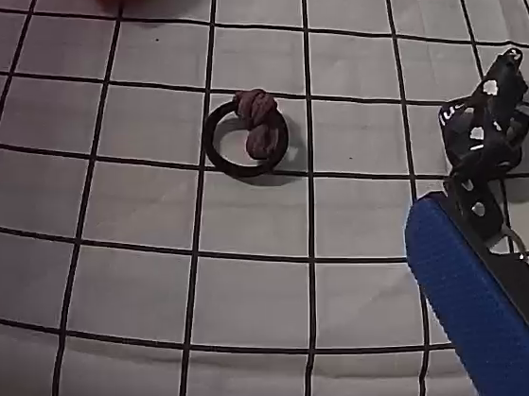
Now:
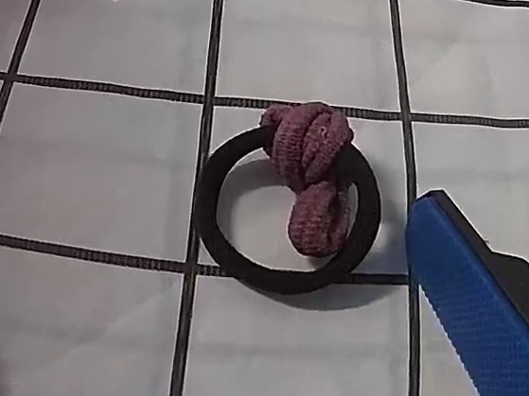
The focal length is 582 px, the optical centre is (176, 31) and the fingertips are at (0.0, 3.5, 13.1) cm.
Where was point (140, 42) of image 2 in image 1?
[171, 62]
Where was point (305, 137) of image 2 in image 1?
[252, 104]
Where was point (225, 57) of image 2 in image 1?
[215, 69]
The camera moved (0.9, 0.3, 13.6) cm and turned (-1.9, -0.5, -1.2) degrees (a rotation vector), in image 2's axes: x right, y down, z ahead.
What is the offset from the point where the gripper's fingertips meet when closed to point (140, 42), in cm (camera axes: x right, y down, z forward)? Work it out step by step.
Same point in image 1: (171, 62)
Lens distortion: small
Without the rotation = (171, 62) rotated by (1.9, 0.5, 1.2) degrees = (176, 43)
Disparity in x = 176 - 140 = 36 px
Pixels from centre = 176 - 176 = 0 px
Depth = (focal length * move right - pixels from centre * move ahead) / disparity = (582 * 0.9 - 0 * 13.6) / 36 = (523.8 - 0) / 36 = 523.8 / 36 = 14.5 cm
Right of the camera = (x - centre x) * depth / focal length = (140 - 176) * 14.5 / 582 = -0.9 cm
Down from the camera = (y - centre y) * depth / focal length = (42 - 31) * 14.5 / 582 = 0.3 cm
From the fingertips = (right, down, depth) - fingertips = (-0.9, 0.3, 14.5) - (0.0, 3.5, 13.1) = (-0.9, -3.2, 1.4) cm
Between the fingers? no
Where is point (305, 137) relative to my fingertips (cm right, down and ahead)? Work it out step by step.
Same point in image 1: (252, 104)
Lens distortion: small
Without the rotation = (252, 104) rotated by (1.9, 0.5, 1.2) degrees = (256, 86)
Disparity in y = 86 - 137 = -51 px
Pixels from centre = 86 - 31 = 55 px
Depth = (focal length * move down - pixels from centre * move ahead) / disparity = (582 * 0.3 - 55 * 13.6) / (-51) = (174.6 - 748) / (-51) = -573.4 / (-51) = 11.2 cm
Right of the camera = (x - centre x) * depth / focal length = (305 - 176) * 11.2 / 582 = 2.5 cm
Down from the camera = (y - centre y) * depth / focal length = (137 - 31) * 11.2 / 582 = 2.0 cm
From the fingertips = (right, down, depth) - fingertips = (2.5, 2.0, 11.2) - (0.0, 3.5, 13.1) = (2.5, -1.5, -1.9) cm
Between the fingers? no
